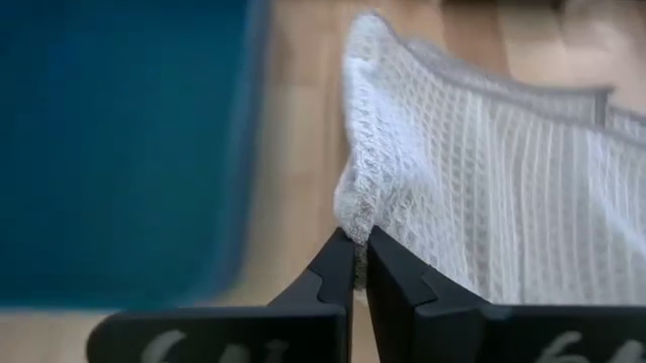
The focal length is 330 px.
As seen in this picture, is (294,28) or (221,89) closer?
(221,89)

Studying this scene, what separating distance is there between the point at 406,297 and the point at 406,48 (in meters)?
0.179

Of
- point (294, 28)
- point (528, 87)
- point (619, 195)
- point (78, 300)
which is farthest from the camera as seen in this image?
point (294, 28)

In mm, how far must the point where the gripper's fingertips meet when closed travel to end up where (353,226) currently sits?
14

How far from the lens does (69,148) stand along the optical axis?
19.0 centimetres

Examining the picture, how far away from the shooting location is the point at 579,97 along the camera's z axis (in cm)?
20.3

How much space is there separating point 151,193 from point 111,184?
2.4 centimetres

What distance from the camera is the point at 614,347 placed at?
3.6cm

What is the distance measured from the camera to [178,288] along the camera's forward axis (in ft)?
0.523

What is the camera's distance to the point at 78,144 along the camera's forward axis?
0.627 feet

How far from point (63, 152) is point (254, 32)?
14.1 centimetres

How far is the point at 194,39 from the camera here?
22.4 cm

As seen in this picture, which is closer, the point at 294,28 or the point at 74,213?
the point at 74,213

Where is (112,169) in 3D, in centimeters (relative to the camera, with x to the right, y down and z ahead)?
(-12.2, -0.9, 18.5)

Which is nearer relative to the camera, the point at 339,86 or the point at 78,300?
the point at 78,300

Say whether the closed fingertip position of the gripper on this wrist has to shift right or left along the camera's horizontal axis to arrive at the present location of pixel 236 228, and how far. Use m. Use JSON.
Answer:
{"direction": "left", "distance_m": 0.057}

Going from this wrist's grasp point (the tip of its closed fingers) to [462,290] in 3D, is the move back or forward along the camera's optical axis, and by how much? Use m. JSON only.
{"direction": "back", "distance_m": 0.046}

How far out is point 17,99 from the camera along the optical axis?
20.3 cm

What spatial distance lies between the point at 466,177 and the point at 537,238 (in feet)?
0.154

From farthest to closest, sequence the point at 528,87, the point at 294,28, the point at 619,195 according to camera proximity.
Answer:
the point at 294,28 > the point at 528,87 > the point at 619,195

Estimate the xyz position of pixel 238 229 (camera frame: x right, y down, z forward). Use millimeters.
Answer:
(-46, 23, 172)

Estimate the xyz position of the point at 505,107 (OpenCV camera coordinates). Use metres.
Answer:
(0.109, -0.047, 0.198)

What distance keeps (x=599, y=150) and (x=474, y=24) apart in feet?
0.393

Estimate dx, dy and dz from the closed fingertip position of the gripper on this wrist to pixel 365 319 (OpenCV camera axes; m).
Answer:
(0.009, 0.045, 0.046)

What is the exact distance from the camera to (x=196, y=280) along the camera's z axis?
0.529 ft

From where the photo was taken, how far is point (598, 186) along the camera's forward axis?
0.176m

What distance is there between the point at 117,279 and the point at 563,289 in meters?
0.220
